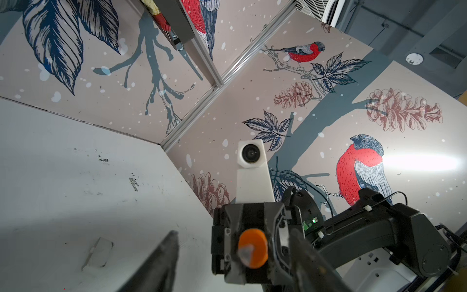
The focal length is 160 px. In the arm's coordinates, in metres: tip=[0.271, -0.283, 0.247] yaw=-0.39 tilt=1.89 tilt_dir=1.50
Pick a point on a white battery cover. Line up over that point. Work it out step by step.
White battery cover: pixel (98, 255)
Where the gripper would land: below the picture
Gap right in the picture ~ -0.071 m
Gap up in the picture ~ 0.160 m
Picture right, in the arm's axes = (cos(yaw), sin(yaw)) = (cos(-0.39), sin(-0.39)) = (0.925, -0.380)
Picture up, in the arm's axes = (-sin(yaw), cos(yaw)) = (0.380, 0.925)
Move = gap right * picture right + gap up * picture up = -0.071 * (0.925, -0.380) + 0.160 * (0.380, 0.925) = (-0.005, 0.175) m
Goal = tip + move = (0.271, -0.283) + (-0.005, 0.175) = (0.266, -0.108) m
Distance to move = sqrt((-0.005)**2 + 0.175**2) = 0.175 m
Already lined up (within 0.02 m)? 0.175 >= 0.02, so no
